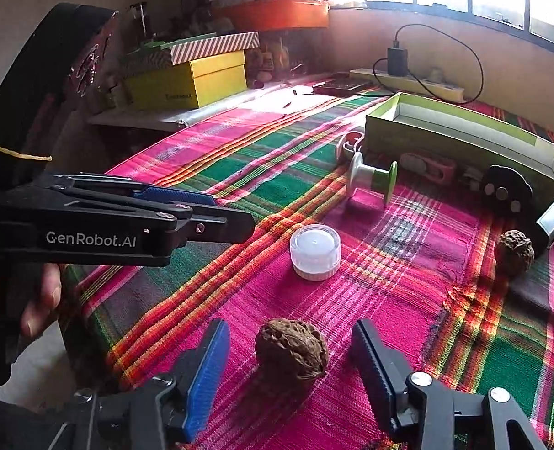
Prompt: Need depth of the point at (346, 166) from the camera.
1. 24.4 cm
2. 13.9 cm
Response: 1

Prompt: Which of the wrinkled walnut near (292, 354) and the point at (249, 204) is at the front, depth-wise?
1. the point at (249, 204)
2. the wrinkled walnut near (292, 354)
Response: 2

Prompt: Say the depth of the point at (396, 398).
1. 6.1 cm
2. 19.9 cm
3. 11.0 cm
Response: 1

Prompt: 22 cm — is the point at (157, 159) closer than that to the camera?
1. No
2. Yes
Response: 1

